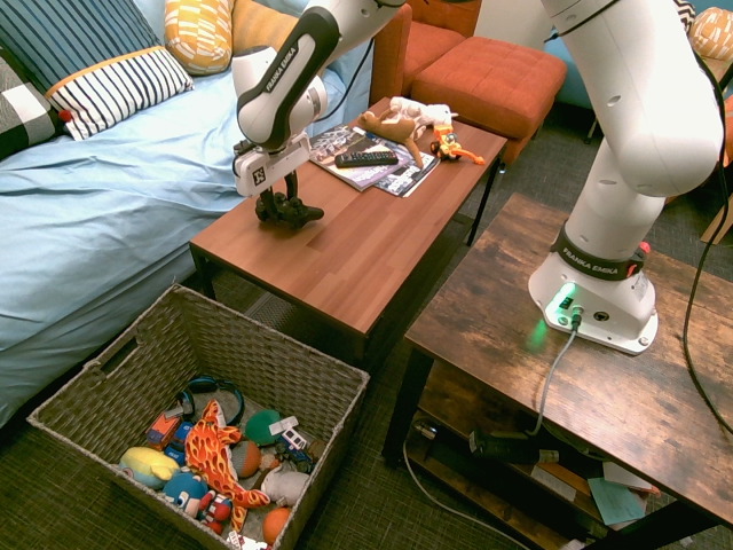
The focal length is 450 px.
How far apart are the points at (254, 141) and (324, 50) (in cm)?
19.9
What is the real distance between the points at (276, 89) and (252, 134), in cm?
9.1
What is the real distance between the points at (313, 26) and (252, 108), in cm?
16.5
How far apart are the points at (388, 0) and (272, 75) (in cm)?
19.8
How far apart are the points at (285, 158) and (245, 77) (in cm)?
18.9
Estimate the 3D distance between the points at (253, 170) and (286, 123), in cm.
18.8
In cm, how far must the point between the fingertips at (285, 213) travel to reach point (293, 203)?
3.0
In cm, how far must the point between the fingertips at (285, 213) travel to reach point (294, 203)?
3.2
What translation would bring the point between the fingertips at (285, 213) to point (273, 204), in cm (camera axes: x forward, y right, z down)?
-6.2, -1.6, -1.1
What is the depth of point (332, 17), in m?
0.610
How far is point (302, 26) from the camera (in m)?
0.622
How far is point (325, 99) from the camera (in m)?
0.810
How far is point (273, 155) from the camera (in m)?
0.899
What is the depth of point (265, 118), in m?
0.716
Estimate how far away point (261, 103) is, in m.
0.707
